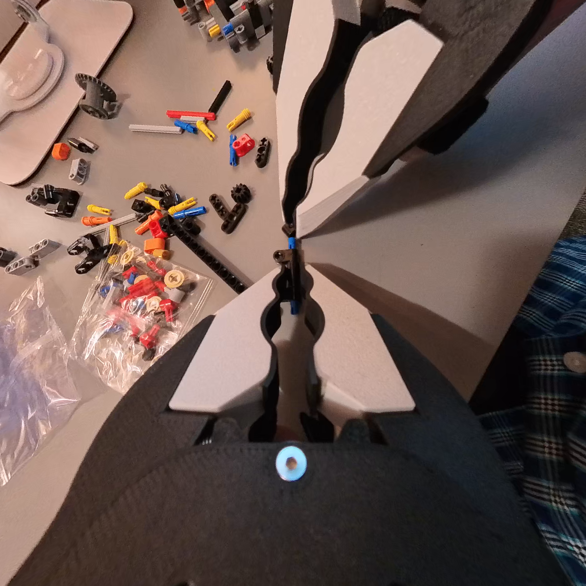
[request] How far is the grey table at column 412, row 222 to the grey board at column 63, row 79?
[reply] 37.5 cm
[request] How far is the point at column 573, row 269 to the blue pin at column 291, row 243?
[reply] 22.5 cm
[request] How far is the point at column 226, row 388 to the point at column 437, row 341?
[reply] 11.1 cm
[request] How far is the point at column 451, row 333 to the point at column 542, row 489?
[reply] 8.4 cm
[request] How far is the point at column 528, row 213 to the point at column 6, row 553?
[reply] 37.5 cm
